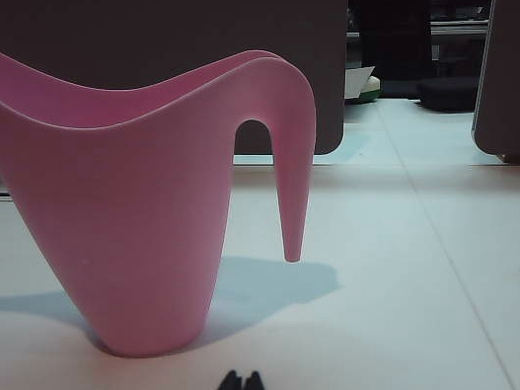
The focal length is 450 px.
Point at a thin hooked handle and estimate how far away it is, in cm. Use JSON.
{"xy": [293, 169], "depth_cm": 32.4}
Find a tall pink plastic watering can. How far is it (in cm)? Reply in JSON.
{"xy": [135, 207], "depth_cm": 26.7}
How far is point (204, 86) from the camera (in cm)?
25.1
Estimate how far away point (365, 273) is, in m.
0.443
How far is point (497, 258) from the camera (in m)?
0.461
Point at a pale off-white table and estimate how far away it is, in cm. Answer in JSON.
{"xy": [409, 357], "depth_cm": 33.8}
